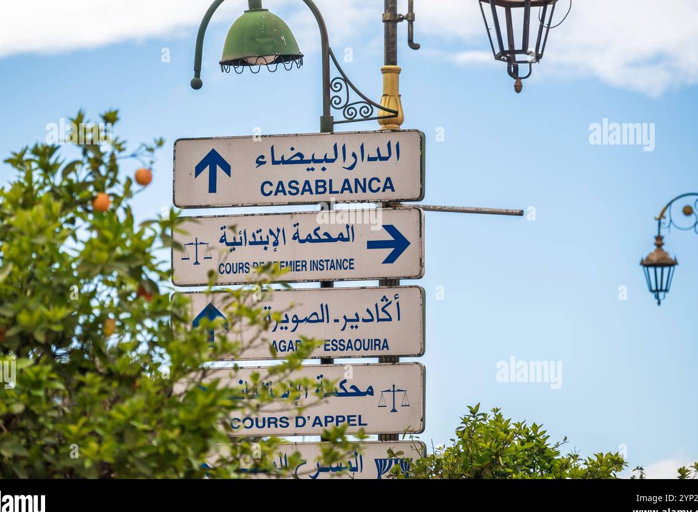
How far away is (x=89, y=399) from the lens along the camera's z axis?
22.6 ft

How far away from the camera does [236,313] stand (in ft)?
25.2

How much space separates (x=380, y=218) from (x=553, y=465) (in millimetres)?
2666

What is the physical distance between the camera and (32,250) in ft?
23.0

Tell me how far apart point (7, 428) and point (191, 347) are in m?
0.81

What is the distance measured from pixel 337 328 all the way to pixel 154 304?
8.45 m

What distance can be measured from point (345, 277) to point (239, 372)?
1.11 metres

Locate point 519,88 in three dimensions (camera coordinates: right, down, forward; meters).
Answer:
(1.48, -1.46, 17.33)

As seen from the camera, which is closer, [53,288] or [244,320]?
[53,288]

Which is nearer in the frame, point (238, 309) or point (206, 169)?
point (238, 309)

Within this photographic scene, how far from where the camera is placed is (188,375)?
710cm

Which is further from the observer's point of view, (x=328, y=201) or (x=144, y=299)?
(x=328, y=201)

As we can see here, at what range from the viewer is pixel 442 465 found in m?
15.4

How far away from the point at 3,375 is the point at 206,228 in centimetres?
930

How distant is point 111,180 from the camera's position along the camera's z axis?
778 cm

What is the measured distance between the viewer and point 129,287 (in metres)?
7.18

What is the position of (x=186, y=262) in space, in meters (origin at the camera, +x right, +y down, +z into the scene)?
(-1.31, 0.05, 16.11)

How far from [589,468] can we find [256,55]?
474 cm

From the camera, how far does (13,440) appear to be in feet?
22.6

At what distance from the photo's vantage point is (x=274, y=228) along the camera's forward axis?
15757 millimetres
